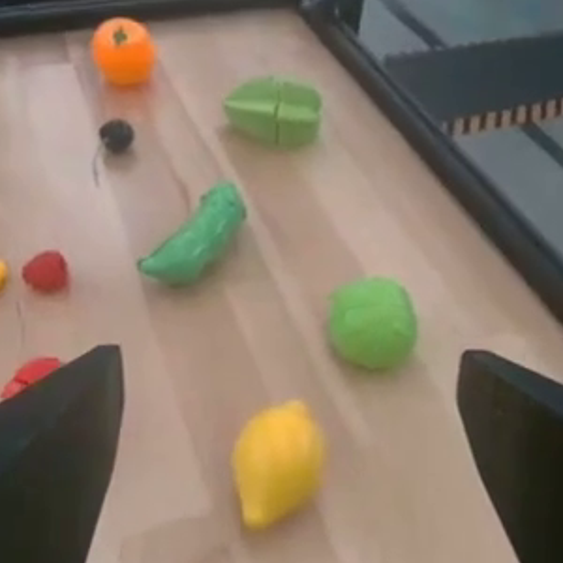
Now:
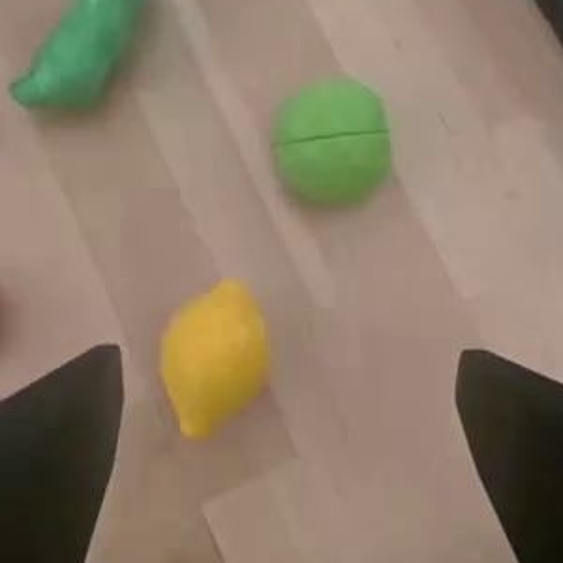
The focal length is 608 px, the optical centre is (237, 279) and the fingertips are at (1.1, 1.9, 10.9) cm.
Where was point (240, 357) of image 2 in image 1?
[302, 456]
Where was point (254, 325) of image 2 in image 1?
[313, 435]
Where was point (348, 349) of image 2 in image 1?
[383, 482]
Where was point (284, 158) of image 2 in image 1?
[335, 326]
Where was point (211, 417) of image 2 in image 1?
[273, 506]
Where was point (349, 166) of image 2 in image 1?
[386, 330]
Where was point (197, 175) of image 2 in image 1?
[264, 339]
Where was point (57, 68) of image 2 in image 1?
[173, 253]
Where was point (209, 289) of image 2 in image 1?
[277, 405]
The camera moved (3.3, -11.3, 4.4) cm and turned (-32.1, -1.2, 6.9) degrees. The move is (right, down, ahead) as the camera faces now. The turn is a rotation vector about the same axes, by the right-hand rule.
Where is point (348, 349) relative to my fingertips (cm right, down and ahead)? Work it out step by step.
Same point in image 1: (383, 482)
Lens distortion: small
With the camera's turn undone = (383, 482) rotated by (32.1, 1.2, -6.9) degrees = (397, 113)
Disparity in y = 113 - 349 = -236 px
Pixels from centre = 113 - 279 = -166 px
Depth = (focal length * move down - pixels from centre * move ahead) / disparity = (608 * (-11.3) - (-166) * 4.4) / (-236) = (-6870.4 - (-730.4)) / (-236) = -6140 / (-236) = 26.0 cm
Right of the camera = (x - centre x) * depth / focal length = (348 - 237) * 26.0 / 608 = 4.7 cm
Down from the camera = (y - centre y) * depth / focal length = (349 - 279) * 26.0 / 608 = 3.0 cm
Offset = (right, down, depth) - fingertips = (4.7, 3.0, 26.0) - (1.1, 1.9, 10.9) = (3.6, 1.1, 15.1) cm
Would closing now pinch that exact spot? no
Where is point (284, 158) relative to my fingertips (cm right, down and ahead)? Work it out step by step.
Same point in image 1: (335, 326)
Lens distortion: small
With the camera's turn undone = (335, 326) rotated by (32.1, 1.2, -6.9) degrees = (345, -55)
Disparity in y = -55 - 158 = -213 px
Pixels from centre = -55 - 279 = -334 px
Depth = (focal length * move down - pixels from centre * move ahead) / disparity = (608 * (-11.3) - (-334) * 4.4) / (-213) = (-6870.4 - (-1469.6)) / (-213) = -5400.8 / (-213) = 25.4 cm
Right of the camera = (x - centre x) * depth / focal length = (284 - 237) * 25.4 / 608 = 2.0 cm
Down from the camera = (y - centre y) * depth / focal length = (158 - 279) * 25.4 / 608 = -5.1 cm
Offset = (right, down, depth) - fingertips = (2.0, -5.1, 25.4) - (1.1, 1.9, 10.9) = (0.9, -7.0, 14.5) cm
Would closing now pinch that exact spot? no
